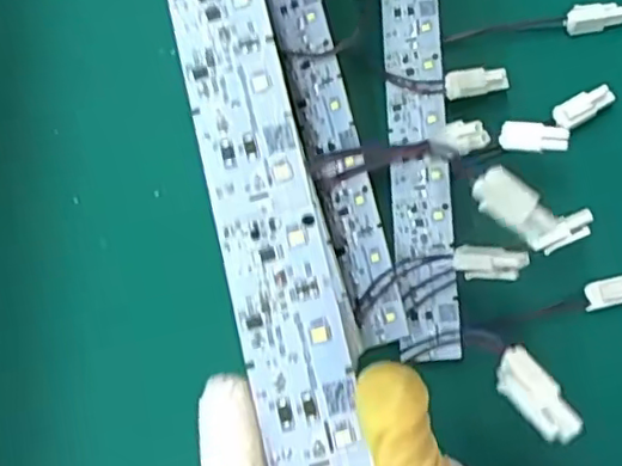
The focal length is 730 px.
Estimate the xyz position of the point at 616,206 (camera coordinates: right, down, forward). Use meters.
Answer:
(0.129, -0.011, 0.292)

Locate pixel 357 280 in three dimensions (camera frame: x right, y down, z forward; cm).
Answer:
(1.9, 1.9, 29.0)

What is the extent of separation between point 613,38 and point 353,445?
0.750 ft

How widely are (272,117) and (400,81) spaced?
132 millimetres

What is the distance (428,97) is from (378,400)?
6.69 inches

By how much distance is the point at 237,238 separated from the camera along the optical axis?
180 millimetres

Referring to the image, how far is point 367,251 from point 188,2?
128 mm

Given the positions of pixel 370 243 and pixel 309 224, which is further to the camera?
pixel 370 243

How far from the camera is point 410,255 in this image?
0.957ft

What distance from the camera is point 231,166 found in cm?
18.4

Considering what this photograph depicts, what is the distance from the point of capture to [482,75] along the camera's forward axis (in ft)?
0.962

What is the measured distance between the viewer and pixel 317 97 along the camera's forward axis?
304 mm

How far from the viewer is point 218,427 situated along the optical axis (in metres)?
0.170

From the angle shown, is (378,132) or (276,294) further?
(378,132)

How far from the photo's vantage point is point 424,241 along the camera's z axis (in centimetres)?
29.0

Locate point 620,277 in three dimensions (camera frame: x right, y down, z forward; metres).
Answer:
(0.126, 0.019, 0.283)

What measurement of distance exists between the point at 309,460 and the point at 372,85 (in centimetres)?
18.2

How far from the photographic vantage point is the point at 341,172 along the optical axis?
11.60 inches

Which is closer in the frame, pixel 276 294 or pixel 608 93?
pixel 276 294

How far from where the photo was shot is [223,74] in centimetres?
18.8

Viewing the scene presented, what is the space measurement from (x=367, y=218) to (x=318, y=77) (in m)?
0.063
